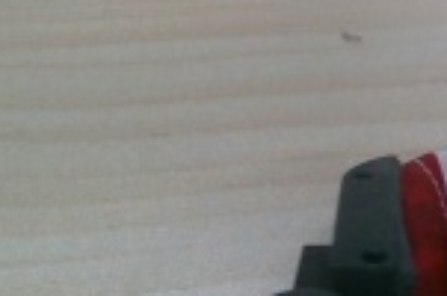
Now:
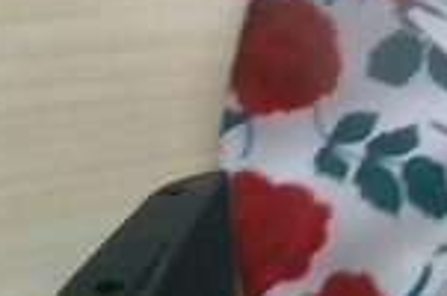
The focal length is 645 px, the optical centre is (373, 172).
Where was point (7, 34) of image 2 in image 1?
out of view
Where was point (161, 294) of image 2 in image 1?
on the gripper
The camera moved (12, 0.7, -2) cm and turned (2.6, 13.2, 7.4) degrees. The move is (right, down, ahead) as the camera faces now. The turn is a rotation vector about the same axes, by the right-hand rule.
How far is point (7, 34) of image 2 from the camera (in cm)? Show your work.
In image 1: out of view, so can't triangulate
Estimated depth: about 17.5 cm
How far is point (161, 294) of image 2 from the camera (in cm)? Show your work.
In image 1: it moves with the camera, so can't triangulate
Estimated depth: about 7.1 cm
